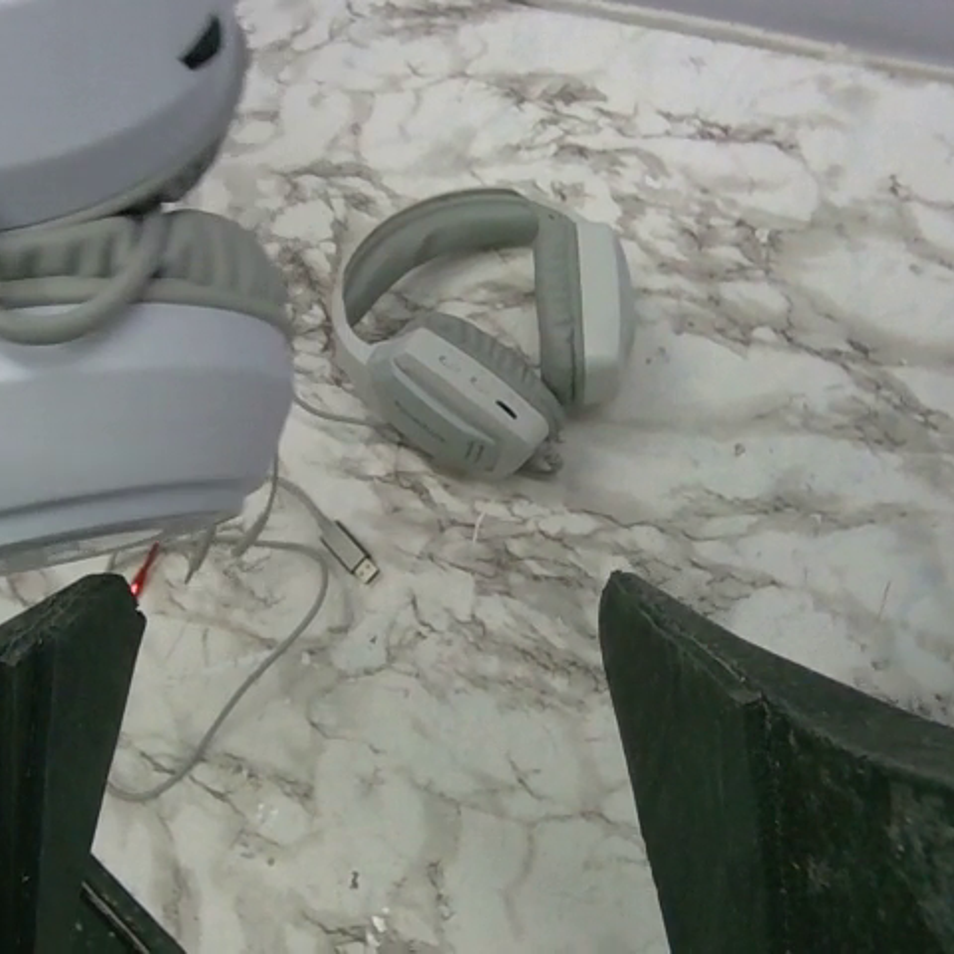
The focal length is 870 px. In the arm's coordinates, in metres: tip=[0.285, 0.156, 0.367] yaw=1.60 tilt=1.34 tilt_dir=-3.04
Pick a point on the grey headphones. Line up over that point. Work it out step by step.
Grey headphones: pixel (440, 378)
Spot straight below the gripper: (610, 799)
Gap right in the picture: about -0.057 m
Gap up in the picture: about 0.215 m
Picture right, in the arm's axes = (cos(yaw), sin(yaw)) = (cos(1.60), sin(1.60)) = (-0.029, 1.000)
Picture up, in the arm's axes = (-sin(yaw), cos(yaw)) = (-1.000, -0.029)
Move = gap right * picture right + gap up * picture up = -0.057 * (-0.029, 1.000) + 0.215 * (-1.000, -0.029) = (-0.213, -0.063) m
New position = tip + move = (0.285, 0.156) + (-0.213, -0.063) = (0.072, 0.093) m
Distance to move = sqrt((-0.213)^2 + (-0.063)^2) = 0.222 m
Already lined up (within 0.02 m)? 0.222 >= 0.02, so no
